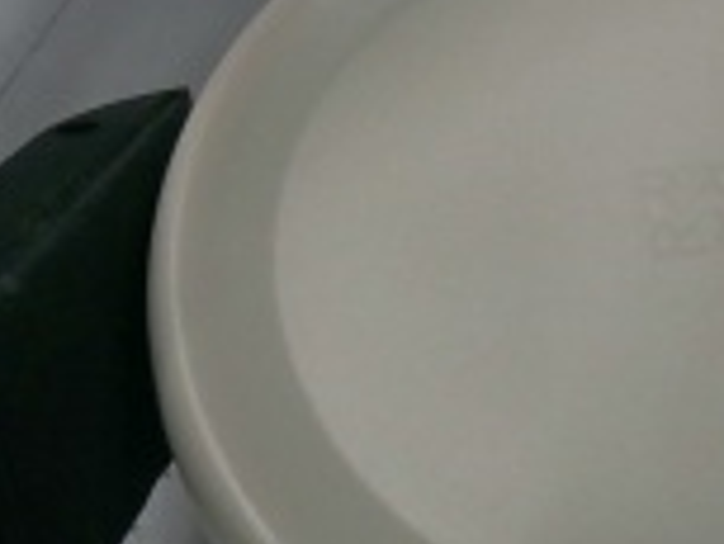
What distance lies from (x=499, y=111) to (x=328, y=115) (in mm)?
14

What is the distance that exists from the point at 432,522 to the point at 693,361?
0.022 m

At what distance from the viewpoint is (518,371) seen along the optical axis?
0.243ft

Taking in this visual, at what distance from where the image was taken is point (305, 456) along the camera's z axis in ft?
0.244

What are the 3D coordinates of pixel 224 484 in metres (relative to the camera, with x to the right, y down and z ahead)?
(-0.009, 0.014, 0.074)

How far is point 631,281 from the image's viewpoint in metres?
0.075

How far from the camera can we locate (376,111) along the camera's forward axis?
0.086 meters

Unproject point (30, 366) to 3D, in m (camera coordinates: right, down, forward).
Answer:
(-0.022, 0.006, 0.078)

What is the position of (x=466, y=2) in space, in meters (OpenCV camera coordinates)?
(0.009, -0.023, 0.088)

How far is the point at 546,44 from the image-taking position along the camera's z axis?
0.279ft

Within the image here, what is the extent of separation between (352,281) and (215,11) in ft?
0.211

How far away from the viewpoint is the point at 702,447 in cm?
6.9

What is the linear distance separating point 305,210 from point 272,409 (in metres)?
0.016

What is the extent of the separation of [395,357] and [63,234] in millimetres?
25

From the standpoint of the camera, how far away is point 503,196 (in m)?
0.080

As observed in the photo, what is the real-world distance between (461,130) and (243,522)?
0.034m

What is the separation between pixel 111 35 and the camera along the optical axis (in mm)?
134

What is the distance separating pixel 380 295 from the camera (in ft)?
0.259
